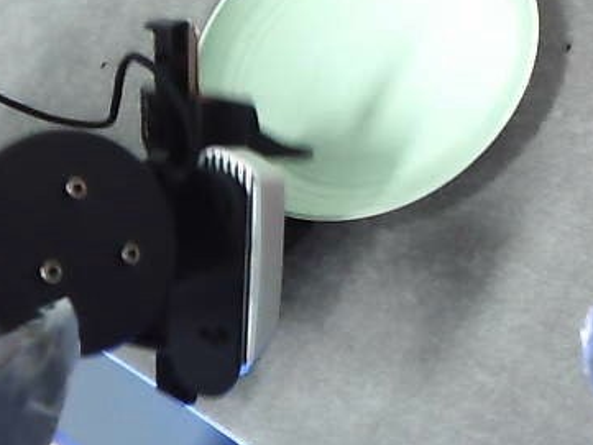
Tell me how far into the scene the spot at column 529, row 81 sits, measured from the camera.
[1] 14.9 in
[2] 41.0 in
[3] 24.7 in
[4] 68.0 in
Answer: 1
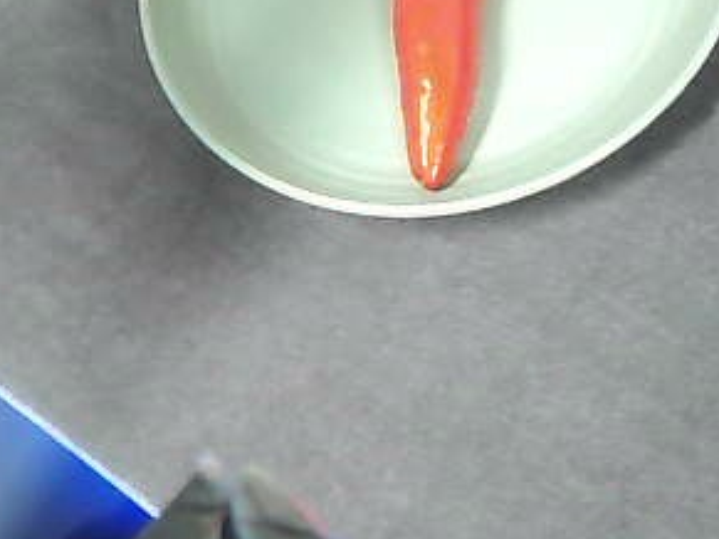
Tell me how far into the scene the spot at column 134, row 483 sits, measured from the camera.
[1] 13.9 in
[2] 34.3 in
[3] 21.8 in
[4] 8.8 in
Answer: 1
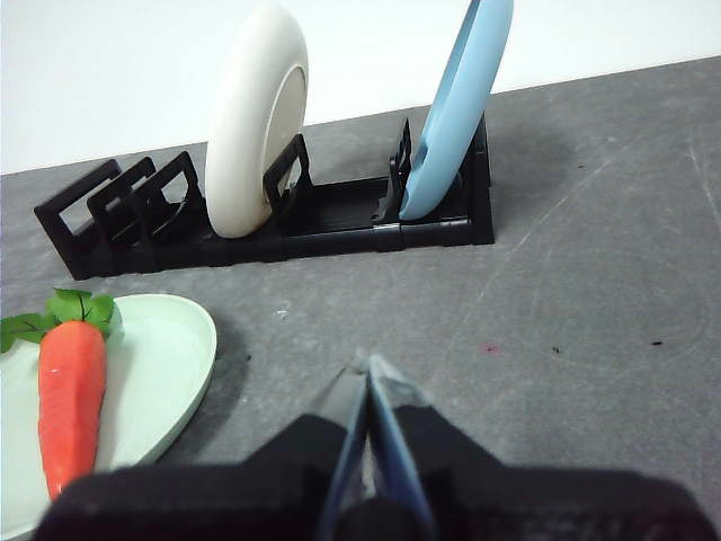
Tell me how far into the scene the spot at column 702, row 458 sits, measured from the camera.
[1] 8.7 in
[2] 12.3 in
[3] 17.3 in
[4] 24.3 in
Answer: 1
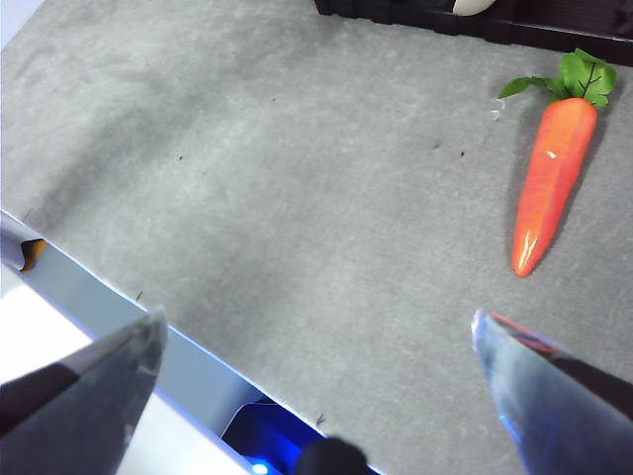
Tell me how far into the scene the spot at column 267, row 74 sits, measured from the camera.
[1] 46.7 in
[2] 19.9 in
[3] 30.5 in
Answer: 2
